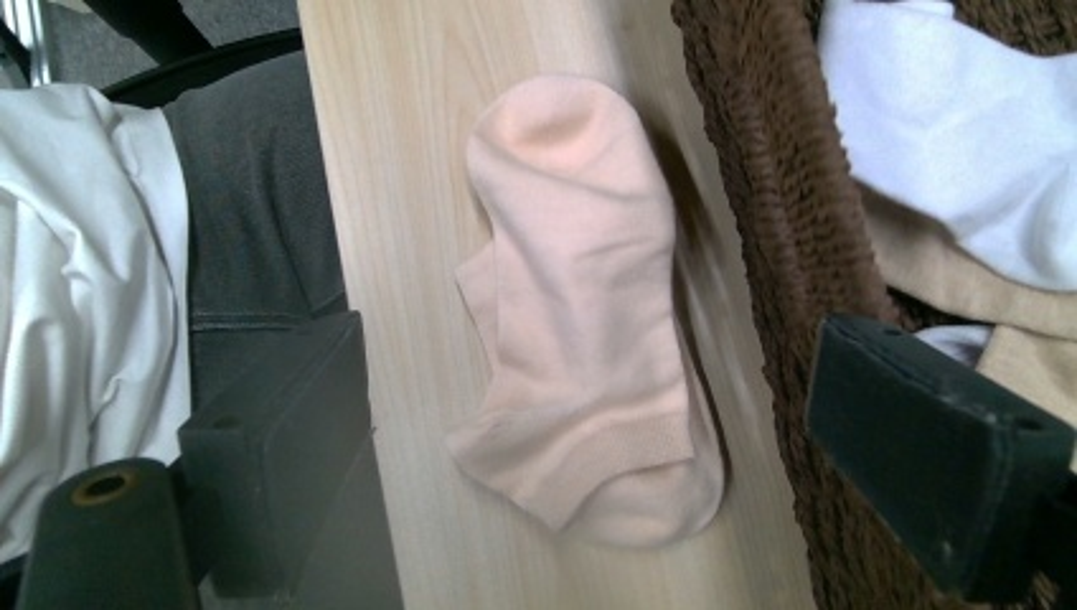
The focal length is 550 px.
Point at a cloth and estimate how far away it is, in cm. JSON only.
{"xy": [588, 438], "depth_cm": 21.9}
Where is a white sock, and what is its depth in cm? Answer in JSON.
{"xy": [956, 105], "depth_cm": 19.4}
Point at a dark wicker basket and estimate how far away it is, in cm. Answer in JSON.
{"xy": [750, 36], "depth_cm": 13.6}
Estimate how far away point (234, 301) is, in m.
0.34
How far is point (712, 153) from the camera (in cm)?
22.7
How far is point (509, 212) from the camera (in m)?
0.24
